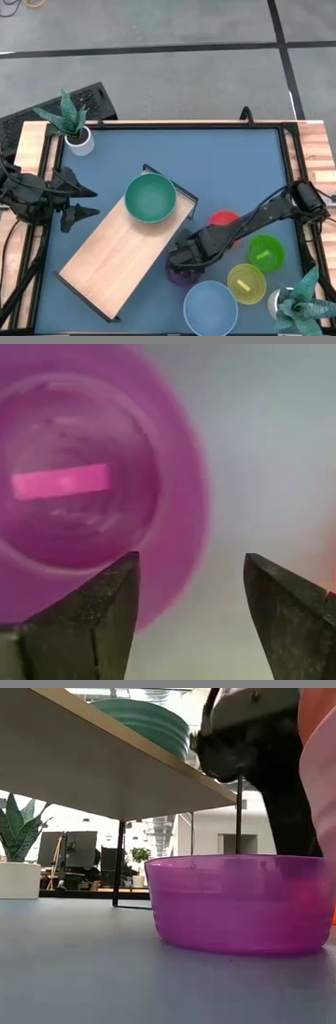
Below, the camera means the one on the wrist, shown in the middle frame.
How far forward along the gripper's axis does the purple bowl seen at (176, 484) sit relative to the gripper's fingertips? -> Estimated 42mm.
